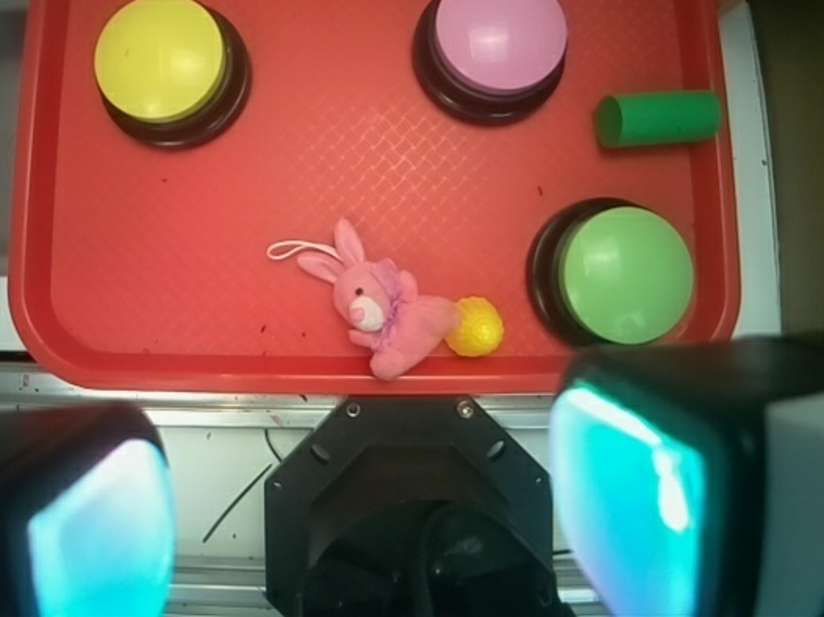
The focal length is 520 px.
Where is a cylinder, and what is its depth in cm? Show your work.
Location: (655, 119)
Edge pixels: (594, 123), (721, 115)
Span in the image = sqrt((721 - 594)^2 + (123 - 115)^2) = 127 px
Actual span: about 7.0 cm
Depth = focal length * actual span / span in the image = 520 * 7.0 / 127 = 28.7 cm
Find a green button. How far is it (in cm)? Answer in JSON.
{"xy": [623, 274], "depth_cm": 26.1}
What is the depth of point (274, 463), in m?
0.295
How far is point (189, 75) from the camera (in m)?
0.271
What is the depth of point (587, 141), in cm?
30.5
